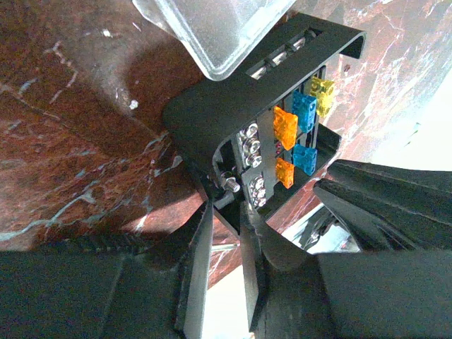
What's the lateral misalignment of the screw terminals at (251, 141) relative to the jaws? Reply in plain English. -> Taken left-right from the claw, the screw terminals at (251, 141) is located 1.6 centimetres to the right.
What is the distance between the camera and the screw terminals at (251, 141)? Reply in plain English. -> Along the camera's viewing axis, the screw terminals at (251, 141) is 11.3 centimetres out.
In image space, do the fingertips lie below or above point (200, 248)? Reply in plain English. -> In the photo, the fingertips are above point (200, 248).
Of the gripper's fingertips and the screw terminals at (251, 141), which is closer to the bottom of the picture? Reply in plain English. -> The gripper's fingertips are closer to the bottom edge than the screw terminals at (251, 141).
